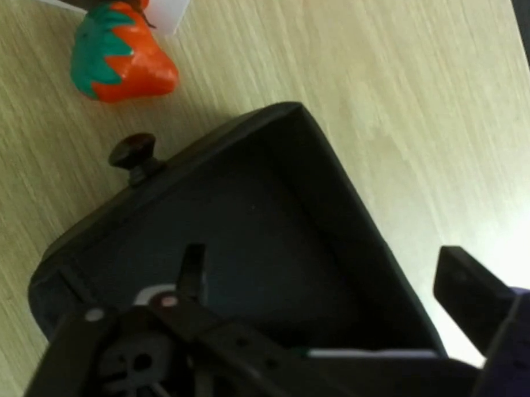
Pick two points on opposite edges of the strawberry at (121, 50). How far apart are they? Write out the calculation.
Real size ≈ 3.9 cm
Endpoints: (71, 58), (158, 45)
Size in the image = √((158 - 71)² + (58 - 45)²) = 88 px
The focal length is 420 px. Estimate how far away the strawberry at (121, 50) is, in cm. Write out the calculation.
Distance from the camera = focal length × real size / size in the image = 420 × 3.9 / 88 = 18.6 cm
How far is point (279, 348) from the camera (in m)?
0.09
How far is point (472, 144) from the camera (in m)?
0.29
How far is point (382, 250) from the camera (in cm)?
20.0
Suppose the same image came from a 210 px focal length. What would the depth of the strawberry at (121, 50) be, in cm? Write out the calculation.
Distance from the camera = focal length × real size / size in the image = 210 × 3.9 / 88 = 9.3 cm
